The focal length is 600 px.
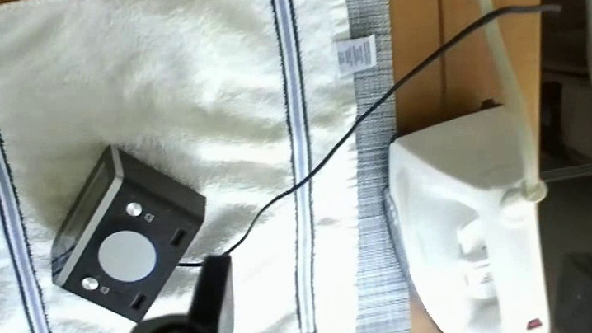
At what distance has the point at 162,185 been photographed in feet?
1.416

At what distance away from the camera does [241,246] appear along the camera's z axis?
500 millimetres

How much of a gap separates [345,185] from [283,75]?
10.5 cm

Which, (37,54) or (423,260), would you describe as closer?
(37,54)

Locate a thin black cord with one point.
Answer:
[360,116]

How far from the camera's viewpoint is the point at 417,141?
45.2cm

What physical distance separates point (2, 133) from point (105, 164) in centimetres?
8.1

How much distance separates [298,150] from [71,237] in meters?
0.183

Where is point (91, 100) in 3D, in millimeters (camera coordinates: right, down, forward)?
(-151, -49, 447)

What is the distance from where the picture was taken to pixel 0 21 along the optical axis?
16.60 inches

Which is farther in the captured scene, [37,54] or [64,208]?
[64,208]

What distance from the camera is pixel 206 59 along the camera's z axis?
0.448 metres

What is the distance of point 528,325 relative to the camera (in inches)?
16.52

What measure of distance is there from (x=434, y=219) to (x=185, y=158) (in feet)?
0.653

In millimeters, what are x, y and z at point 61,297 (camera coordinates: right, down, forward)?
(-193, 108, 488)

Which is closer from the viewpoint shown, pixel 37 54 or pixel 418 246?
pixel 37 54

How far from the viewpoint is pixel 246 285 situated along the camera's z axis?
51.3cm

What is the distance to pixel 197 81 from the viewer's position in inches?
17.88
